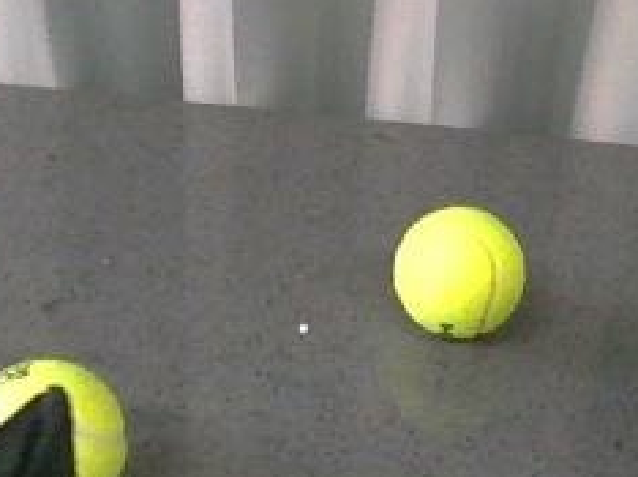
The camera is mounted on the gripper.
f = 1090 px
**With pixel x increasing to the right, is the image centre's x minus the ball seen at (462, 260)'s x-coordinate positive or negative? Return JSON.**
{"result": "negative"}

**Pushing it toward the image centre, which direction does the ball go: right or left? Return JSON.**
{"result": "left"}

